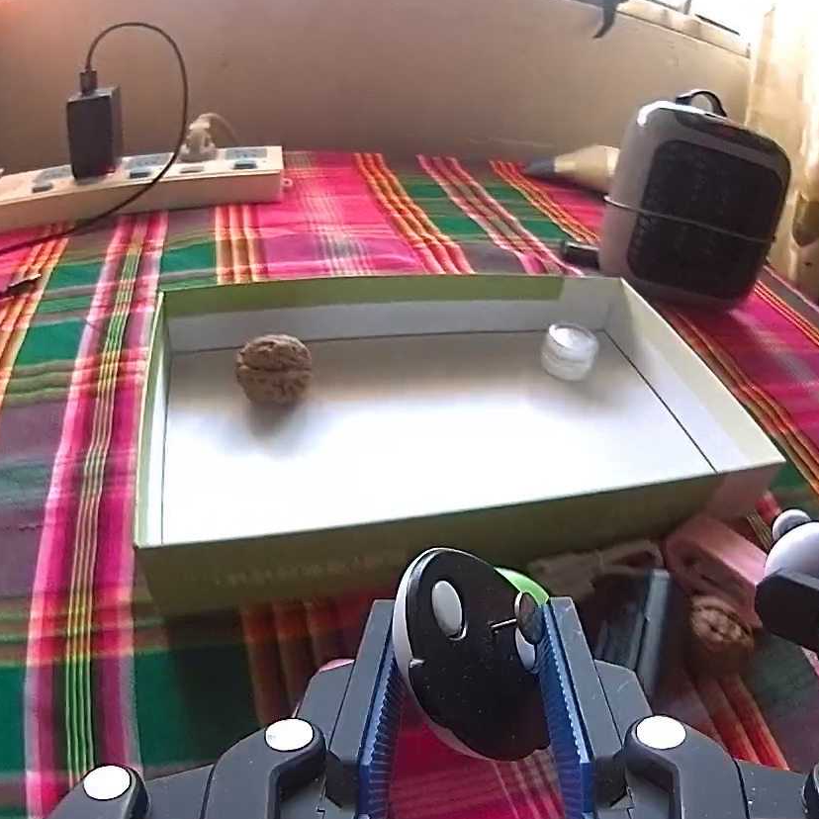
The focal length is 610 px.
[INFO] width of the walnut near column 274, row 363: 3.1 centimetres.
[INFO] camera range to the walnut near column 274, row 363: 23.3 centimetres.
